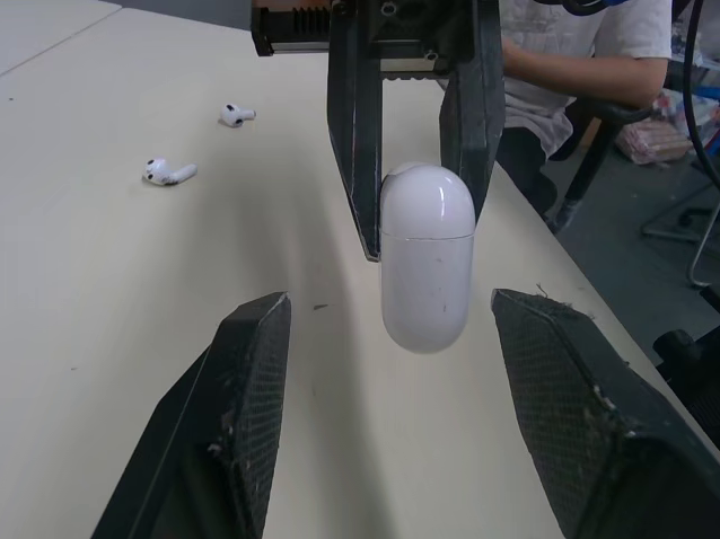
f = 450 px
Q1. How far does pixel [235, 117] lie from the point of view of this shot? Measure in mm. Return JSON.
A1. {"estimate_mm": 343}

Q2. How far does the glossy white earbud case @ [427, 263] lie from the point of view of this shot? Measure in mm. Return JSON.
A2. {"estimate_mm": 93}

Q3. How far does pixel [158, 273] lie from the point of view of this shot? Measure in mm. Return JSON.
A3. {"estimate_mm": 206}

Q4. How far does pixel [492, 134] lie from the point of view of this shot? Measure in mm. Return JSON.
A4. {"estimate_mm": 120}

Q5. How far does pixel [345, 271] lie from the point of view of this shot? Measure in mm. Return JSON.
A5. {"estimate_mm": 233}

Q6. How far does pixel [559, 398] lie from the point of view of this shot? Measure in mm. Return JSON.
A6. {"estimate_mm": 70}

